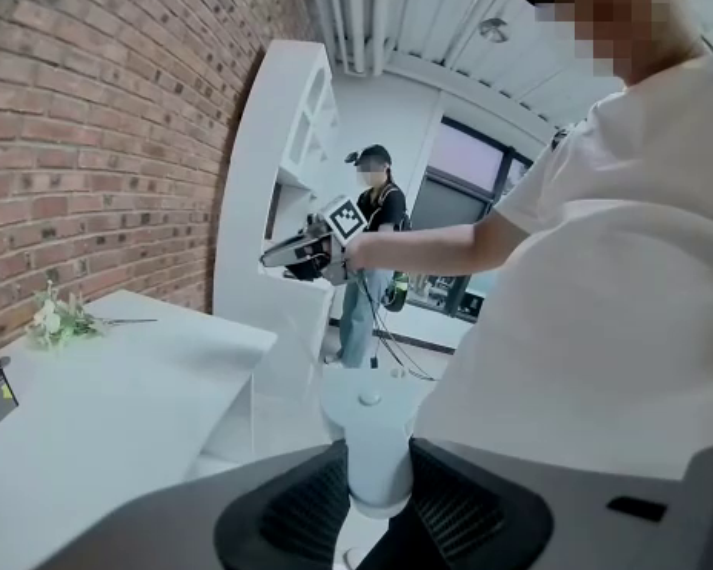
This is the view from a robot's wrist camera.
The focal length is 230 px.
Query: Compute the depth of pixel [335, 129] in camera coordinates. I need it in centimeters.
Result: 179.7
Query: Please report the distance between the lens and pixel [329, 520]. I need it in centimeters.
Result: 6.8
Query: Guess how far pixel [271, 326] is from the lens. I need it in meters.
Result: 1.184
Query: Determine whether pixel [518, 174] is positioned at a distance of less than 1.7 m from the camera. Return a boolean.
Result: false
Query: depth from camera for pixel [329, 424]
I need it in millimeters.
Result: 109
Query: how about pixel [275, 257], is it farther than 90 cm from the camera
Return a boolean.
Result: false
